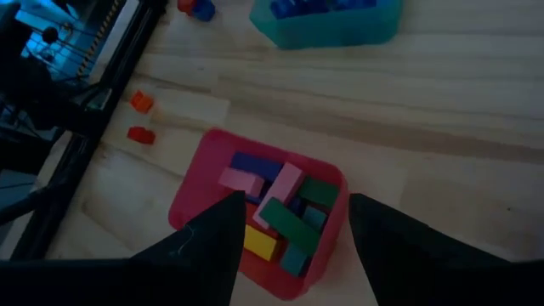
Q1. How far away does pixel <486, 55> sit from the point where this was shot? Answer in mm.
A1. Around 280 mm.

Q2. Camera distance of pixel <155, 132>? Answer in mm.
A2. That's 494 mm.

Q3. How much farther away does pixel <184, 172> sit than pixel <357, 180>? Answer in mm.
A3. By about 127 mm.

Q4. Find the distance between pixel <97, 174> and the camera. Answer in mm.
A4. Roughly 541 mm from the viewpoint.

